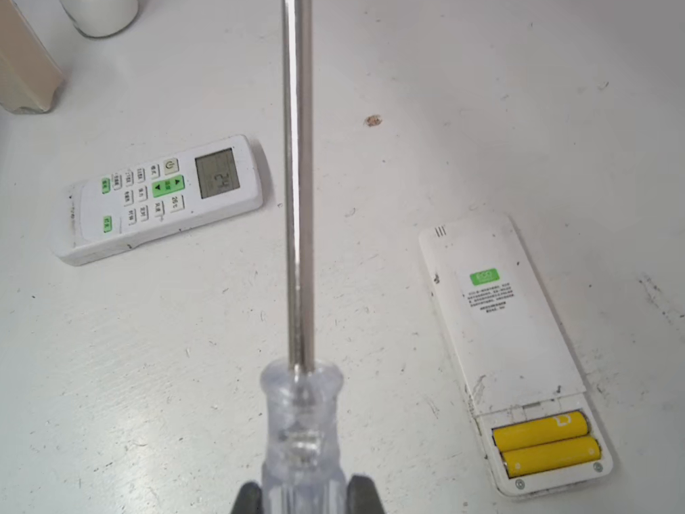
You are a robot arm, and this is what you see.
If I'm looking through this camera, how far away is the white remote control?
A) 0.107 meters
B) 0.162 meters
C) 0.071 meters
D) 0.245 meters
D
I'm about to grab the white remote control. How wide is it?
A) 0.060 meters
B) 0.159 meters
C) 0.098 meters
A
